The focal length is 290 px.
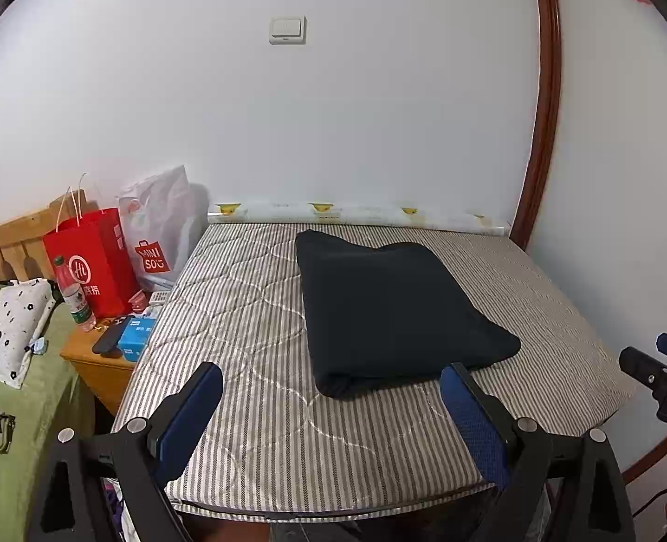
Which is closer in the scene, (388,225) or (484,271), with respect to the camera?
(484,271)

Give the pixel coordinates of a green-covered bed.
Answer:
(22,478)

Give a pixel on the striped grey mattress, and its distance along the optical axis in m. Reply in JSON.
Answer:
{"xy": [252, 316], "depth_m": 0.425}

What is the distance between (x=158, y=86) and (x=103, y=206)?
40.3cm

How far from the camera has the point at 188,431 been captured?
0.07m

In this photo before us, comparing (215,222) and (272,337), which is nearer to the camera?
(272,337)

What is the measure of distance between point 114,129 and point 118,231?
0.30 m

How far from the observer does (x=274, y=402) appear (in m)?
0.30

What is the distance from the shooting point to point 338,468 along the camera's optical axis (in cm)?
24.1

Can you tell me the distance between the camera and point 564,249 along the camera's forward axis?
2.203ft

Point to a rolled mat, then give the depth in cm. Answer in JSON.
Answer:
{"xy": [359, 212], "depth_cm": 72.7}

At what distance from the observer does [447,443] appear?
26.2 cm

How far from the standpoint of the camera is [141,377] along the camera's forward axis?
0.30 metres

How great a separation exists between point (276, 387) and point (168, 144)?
0.67 m

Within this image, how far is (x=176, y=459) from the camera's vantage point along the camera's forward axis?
6.3 cm

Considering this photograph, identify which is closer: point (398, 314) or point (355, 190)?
point (398, 314)

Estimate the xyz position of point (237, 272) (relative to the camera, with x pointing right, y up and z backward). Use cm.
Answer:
(-18.2, -0.3, -52.1)

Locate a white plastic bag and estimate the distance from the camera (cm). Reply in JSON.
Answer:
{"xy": [159, 228], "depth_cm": 60.1}

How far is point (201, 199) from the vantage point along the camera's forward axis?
2.318 ft

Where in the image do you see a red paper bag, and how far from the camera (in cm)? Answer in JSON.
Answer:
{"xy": [89, 261], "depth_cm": 51.7}

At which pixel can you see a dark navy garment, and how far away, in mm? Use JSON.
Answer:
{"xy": [391, 307], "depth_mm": 368}

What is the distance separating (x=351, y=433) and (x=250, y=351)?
175 millimetres

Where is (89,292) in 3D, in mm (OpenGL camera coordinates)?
(-649, -48, -553)
